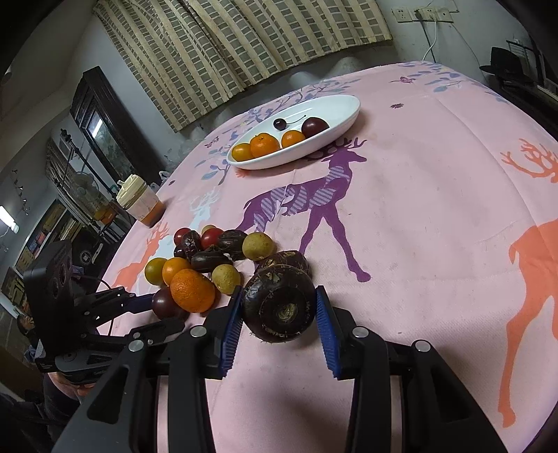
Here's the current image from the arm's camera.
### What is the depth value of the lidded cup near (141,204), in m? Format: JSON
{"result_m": 0.402}

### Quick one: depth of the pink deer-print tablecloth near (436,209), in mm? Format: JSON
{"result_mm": 137}

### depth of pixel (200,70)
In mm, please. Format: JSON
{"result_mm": 812}

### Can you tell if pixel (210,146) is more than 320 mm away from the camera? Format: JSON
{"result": true}

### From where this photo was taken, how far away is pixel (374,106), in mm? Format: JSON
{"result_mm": 310}

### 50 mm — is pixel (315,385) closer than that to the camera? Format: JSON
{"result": false}

